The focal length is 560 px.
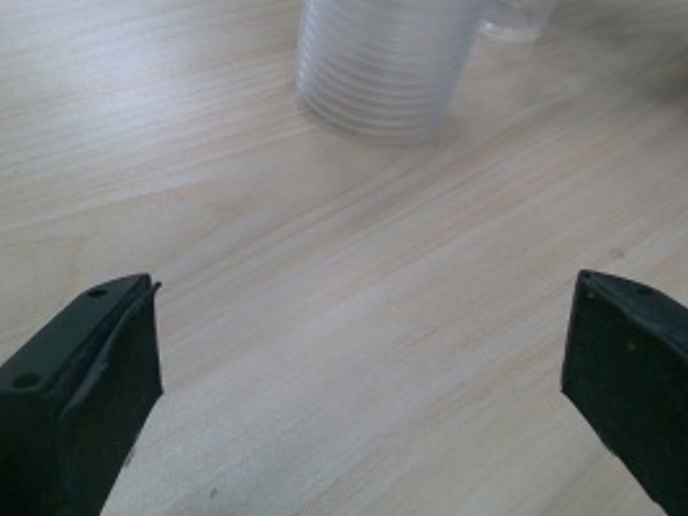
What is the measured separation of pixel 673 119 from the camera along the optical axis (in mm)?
298

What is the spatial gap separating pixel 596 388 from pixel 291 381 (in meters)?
0.091

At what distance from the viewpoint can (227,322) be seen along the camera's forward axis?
0.170 m

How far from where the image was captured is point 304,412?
15.7 centimetres

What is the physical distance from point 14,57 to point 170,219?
0.113 meters

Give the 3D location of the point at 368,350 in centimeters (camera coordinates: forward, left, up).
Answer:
(17.4, -0.7, -2.9)

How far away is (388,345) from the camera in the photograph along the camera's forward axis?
0.177 m

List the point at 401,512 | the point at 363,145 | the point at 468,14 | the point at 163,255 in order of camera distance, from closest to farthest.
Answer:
1. the point at 401,512
2. the point at 163,255
3. the point at 468,14
4. the point at 363,145

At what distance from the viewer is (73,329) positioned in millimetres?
76

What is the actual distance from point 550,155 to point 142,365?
0.219 metres

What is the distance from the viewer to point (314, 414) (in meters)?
0.157

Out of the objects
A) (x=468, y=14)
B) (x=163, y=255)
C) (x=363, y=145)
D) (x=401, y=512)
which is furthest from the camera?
(x=363, y=145)

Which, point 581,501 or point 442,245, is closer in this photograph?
point 581,501

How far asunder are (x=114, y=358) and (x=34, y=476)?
0.063 ft

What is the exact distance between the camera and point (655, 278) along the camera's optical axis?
0.723 feet

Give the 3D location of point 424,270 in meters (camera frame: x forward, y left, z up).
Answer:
(0.199, -0.028, -0.005)

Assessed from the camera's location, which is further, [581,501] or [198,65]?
[198,65]

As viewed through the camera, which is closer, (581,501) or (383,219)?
(581,501)

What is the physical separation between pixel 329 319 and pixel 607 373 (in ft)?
0.326

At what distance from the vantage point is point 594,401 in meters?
0.093

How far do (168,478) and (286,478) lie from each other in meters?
0.030

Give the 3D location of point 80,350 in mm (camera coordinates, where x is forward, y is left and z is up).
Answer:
(71, 35, -12)

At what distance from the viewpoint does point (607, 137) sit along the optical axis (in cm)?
27.5
